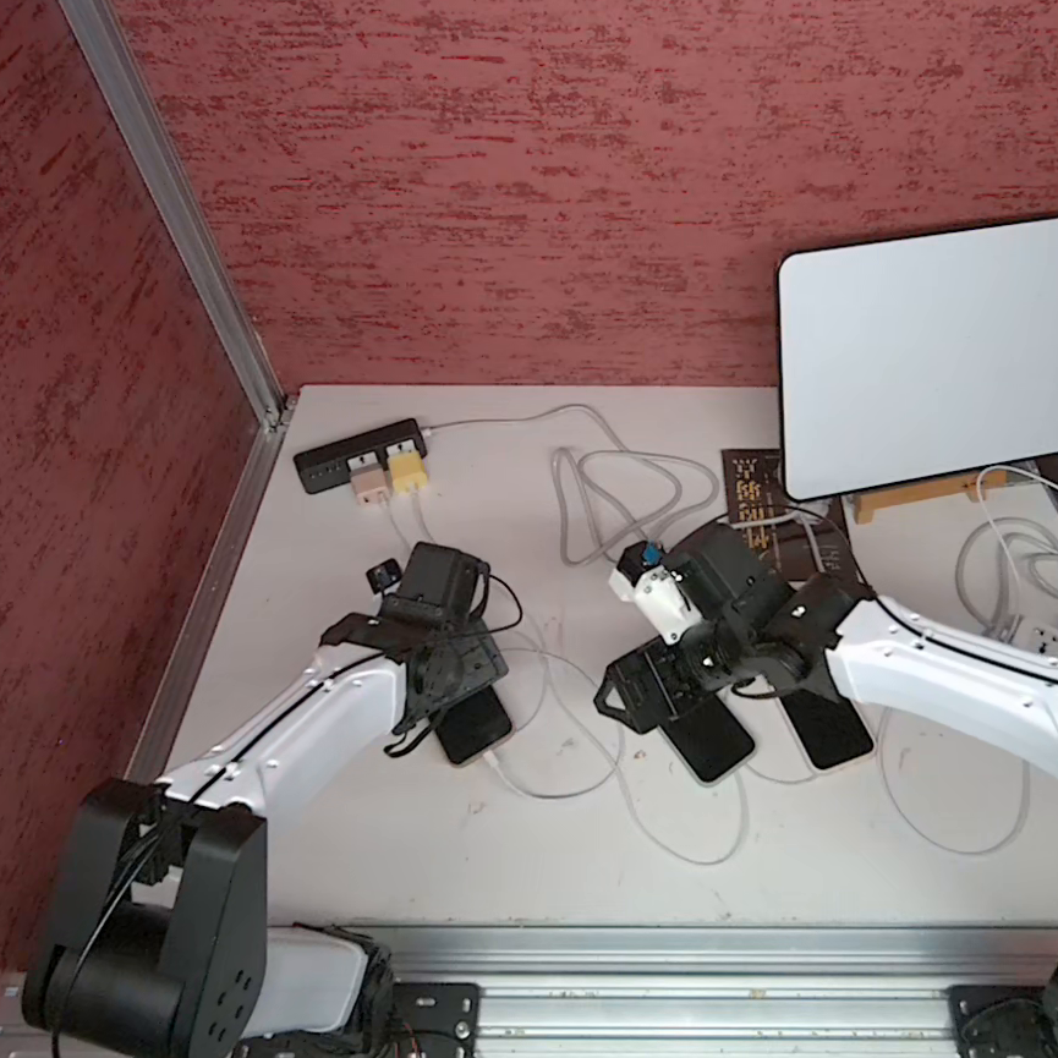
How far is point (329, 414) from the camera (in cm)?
122.1
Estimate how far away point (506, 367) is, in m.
1.24
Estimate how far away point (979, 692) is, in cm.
52.9
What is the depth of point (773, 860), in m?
0.86
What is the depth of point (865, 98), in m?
0.93
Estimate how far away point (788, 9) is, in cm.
85.9
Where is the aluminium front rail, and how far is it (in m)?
(598, 1013), 0.764 m
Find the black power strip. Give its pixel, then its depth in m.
(325, 466), 1.118 m
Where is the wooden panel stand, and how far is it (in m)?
(970, 486), 1.077 m
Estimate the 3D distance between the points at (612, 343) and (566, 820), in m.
0.61
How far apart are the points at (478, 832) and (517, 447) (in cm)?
49.0
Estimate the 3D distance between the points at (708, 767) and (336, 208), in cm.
75.9
